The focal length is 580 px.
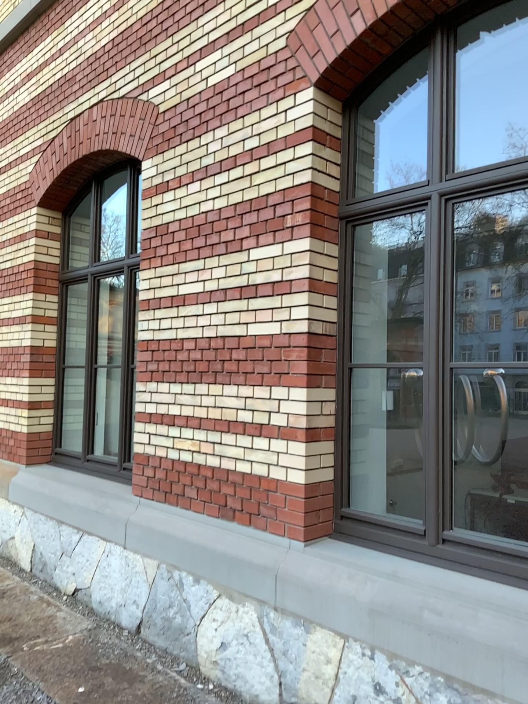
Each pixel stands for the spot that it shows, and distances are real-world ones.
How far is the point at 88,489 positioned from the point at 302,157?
9.43ft

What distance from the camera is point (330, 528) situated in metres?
2.99

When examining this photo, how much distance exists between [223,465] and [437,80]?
2310mm

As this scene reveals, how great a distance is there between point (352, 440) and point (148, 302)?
1.69m

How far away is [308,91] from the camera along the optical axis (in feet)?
10.0

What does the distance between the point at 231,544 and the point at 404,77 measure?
8.68ft

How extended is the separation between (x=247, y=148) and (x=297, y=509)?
6.63 ft

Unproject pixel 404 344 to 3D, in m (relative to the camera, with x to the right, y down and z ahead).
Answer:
(1.16, 0.00, 4.80)

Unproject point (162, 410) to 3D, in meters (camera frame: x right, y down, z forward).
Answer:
(-0.66, 0.43, 3.81)

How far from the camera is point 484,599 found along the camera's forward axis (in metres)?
2.24

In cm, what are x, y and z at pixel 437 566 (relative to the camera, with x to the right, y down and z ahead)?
(75, 95, 250)

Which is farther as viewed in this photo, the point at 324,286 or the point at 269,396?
the point at 269,396

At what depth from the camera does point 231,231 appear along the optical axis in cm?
342

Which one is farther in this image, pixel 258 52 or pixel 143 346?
pixel 143 346

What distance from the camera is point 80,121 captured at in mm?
4750

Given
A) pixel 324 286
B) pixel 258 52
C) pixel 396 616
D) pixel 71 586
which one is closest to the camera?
pixel 396 616

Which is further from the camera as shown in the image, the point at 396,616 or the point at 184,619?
the point at 184,619

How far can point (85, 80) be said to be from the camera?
4789 mm

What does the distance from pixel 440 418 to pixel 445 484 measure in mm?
311

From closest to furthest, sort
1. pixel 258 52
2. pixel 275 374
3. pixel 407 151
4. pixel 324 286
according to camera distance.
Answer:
pixel 324 286 < pixel 275 374 < pixel 258 52 < pixel 407 151

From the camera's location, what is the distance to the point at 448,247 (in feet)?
9.00

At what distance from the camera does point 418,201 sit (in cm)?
283

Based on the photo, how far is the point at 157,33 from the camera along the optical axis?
4.14m
